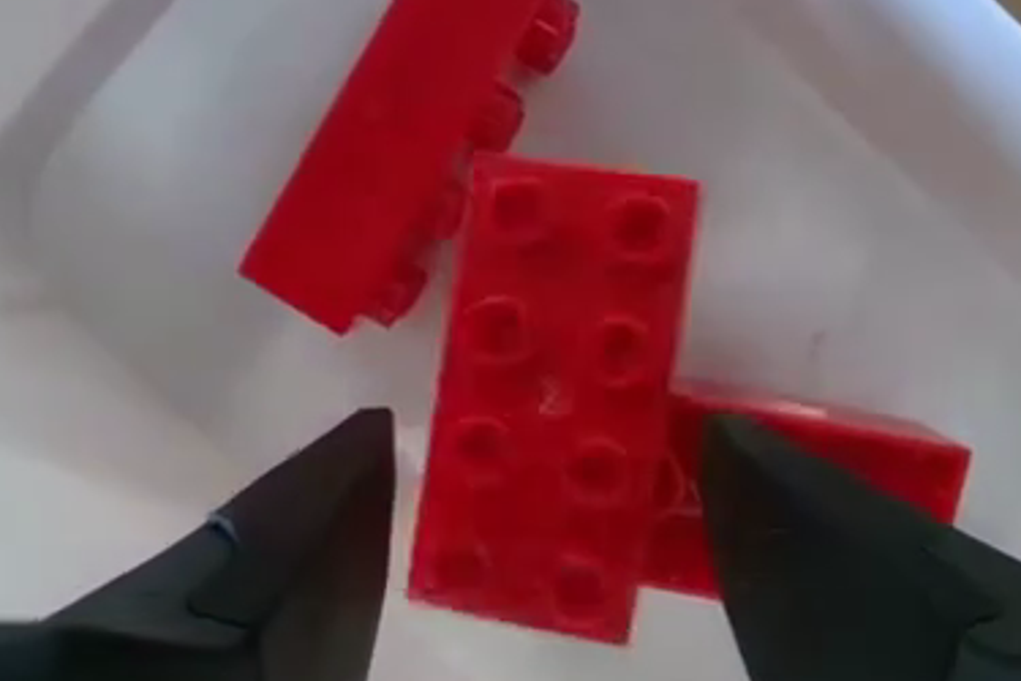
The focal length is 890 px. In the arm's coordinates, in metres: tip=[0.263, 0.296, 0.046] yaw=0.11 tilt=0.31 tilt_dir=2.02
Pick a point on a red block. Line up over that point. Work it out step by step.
Red block: pixel (477, 23)
Spot straight below the gripper: (562, 456)
Error right in the image ≈ -0.013 m
Error up in the image ≈ 0.059 m
Image right, in the arm's axes = (cos(yaw), sin(yaw)) = (cos(0.11), sin(0.11)) = (0.994, 0.110)
Image up, in the arm's axes = (-sin(yaw), cos(yaw)) = (-0.110, 0.994)
Move = error right × image right + error up × image up = -0.013 × (0.994, 0.110) + 0.059 × (-0.110, 0.994) = (-0.019, 0.057) m
Target = tip + move = (0.263, 0.296) + (-0.019, 0.057) = (0.244, 0.353) m
Distance to move = √((-0.019)² + 0.057²) = 0.060 m
Lined up to begin with (within 0.02 m)? 0.060 ≥ 0.02, so no
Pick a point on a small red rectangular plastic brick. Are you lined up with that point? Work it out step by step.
Small red rectangular plastic brick: pixel (888, 448)
Spot straight below the gripper: (562, 456)
Error right in the image ≈ 0.045 m
Error up in the image ≈ -0.001 m
Image right, in the arm's axes = (cos(yaw), sin(yaw)) = (cos(0.11), sin(0.11)) = (0.994, 0.110)
Image up, in the arm's axes = (-sin(yaw), cos(yaw)) = (-0.110, 0.994)
Move = error right × image right + error up × image up = 0.045 × (0.994, 0.110) + (-0.001) × (-0.110, 0.994) = (0.045, 0.004) m
Target = tip + move = (0.263, 0.296) + (0.045, 0.004) = (0.308, 0.300) m
Distance to move = √(0.045² + 0.004²) = 0.045 m
Lined up (within 0.02 m)? 0.045 ≥ 0.02, so no
